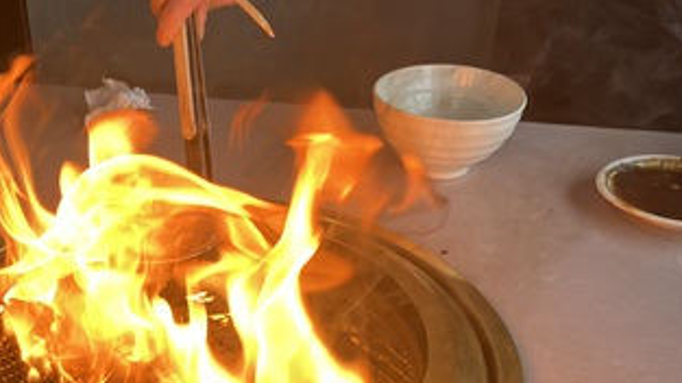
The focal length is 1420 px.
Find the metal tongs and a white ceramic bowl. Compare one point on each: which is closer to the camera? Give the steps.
Metal tongs: pixel (192, 99), depth ≈ 94.4 cm
White ceramic bowl: pixel (447, 114), depth ≈ 108.2 cm
Comparison: 94.4 < 108.2
Closer: metal tongs
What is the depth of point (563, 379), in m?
0.876
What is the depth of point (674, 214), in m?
0.985
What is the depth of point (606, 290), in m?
0.944
